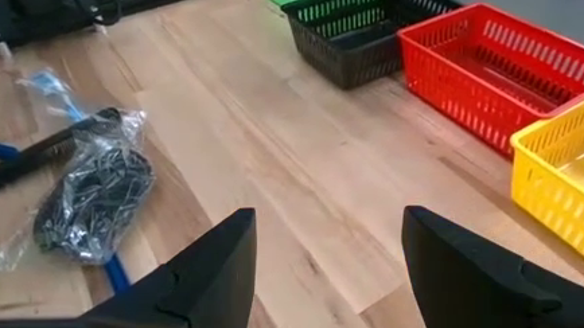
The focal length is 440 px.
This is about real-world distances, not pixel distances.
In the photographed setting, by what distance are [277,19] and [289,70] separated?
119 millimetres

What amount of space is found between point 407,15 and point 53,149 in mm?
385

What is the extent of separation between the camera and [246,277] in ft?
0.299

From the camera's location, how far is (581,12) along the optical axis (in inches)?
92.98

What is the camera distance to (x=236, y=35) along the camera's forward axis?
1.654 feet

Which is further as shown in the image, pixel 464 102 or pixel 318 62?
pixel 318 62

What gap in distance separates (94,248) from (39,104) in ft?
0.716

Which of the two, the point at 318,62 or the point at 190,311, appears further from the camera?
the point at 318,62

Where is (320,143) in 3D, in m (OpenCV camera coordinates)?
(0.025, -0.018, 0.368)

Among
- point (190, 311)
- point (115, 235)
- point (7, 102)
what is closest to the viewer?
point (190, 311)

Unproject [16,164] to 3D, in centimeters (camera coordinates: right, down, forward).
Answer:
(-21.9, 0.0, 34.5)

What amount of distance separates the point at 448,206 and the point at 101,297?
241 millimetres

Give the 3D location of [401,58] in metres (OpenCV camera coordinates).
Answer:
(0.107, -0.103, 0.419)

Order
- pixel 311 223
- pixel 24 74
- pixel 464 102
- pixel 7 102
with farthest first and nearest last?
pixel 24 74, pixel 7 102, pixel 464 102, pixel 311 223

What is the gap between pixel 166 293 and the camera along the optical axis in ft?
0.211

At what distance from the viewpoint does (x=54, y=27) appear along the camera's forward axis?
1.640 ft

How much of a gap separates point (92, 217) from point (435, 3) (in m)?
0.386

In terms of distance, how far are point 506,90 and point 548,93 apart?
35 millimetres

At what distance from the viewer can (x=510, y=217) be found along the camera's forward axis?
0.307m

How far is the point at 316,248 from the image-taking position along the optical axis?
294 millimetres

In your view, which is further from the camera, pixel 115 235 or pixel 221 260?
pixel 115 235

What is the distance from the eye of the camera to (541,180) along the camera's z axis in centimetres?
27.5

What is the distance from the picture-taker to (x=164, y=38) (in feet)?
1.663
